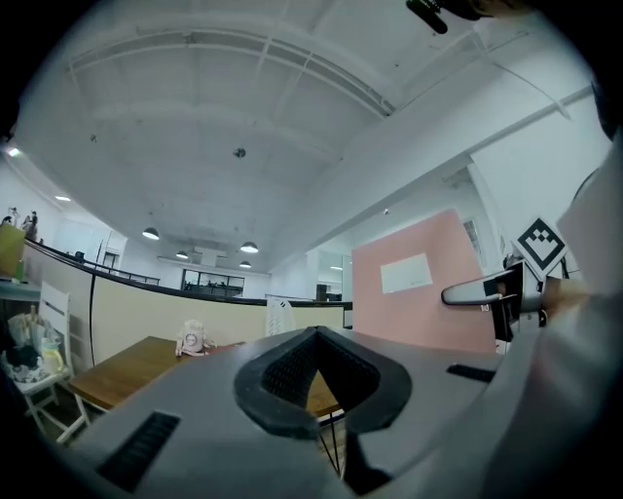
point <265, 199> z-depth = 3.64 meters
point <336, 123>/point <380, 192> closer to camera = point <380, 192>
more remote of point <195, 253> and point <312, 252> = point <195, 253>
point <336, 123> / point <243, 236> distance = 4.80 meters
